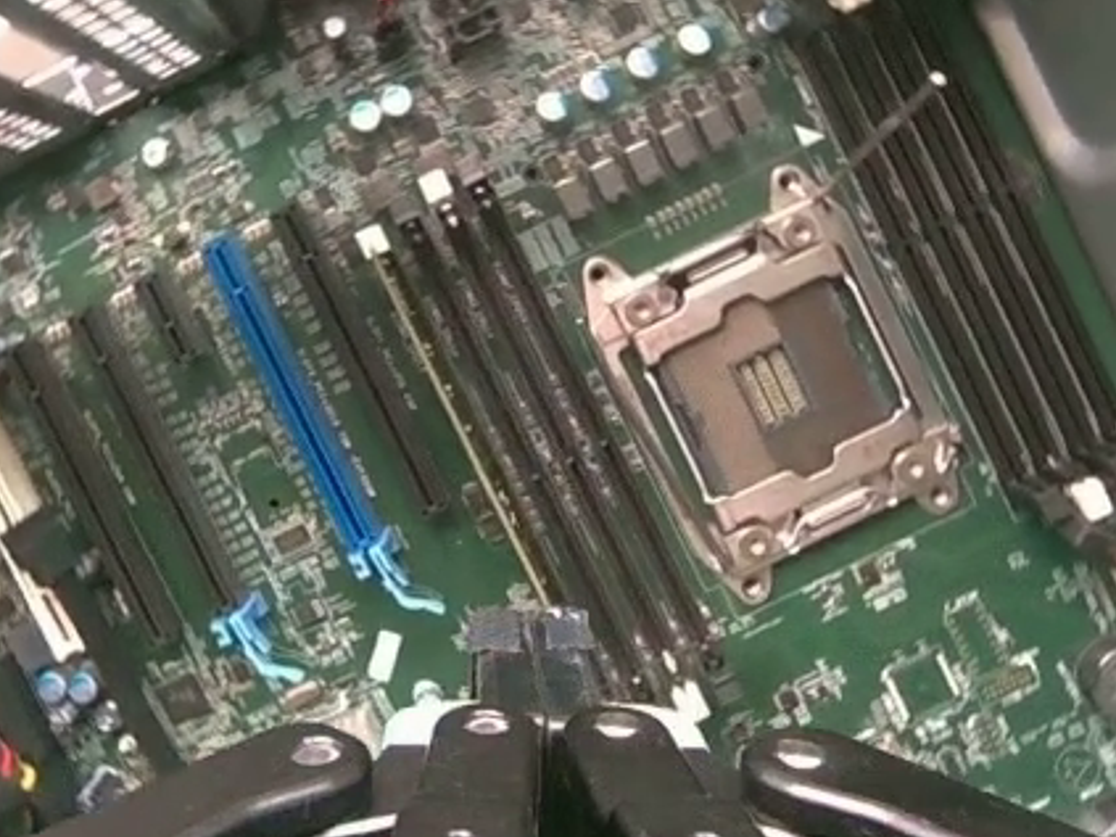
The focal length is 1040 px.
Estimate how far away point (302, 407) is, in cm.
27.4
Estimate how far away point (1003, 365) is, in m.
0.274
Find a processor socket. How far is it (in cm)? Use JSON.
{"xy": [769, 376], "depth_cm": 27.9}
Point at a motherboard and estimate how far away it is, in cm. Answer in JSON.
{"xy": [610, 278], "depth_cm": 27.9}
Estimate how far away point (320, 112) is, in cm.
28.1
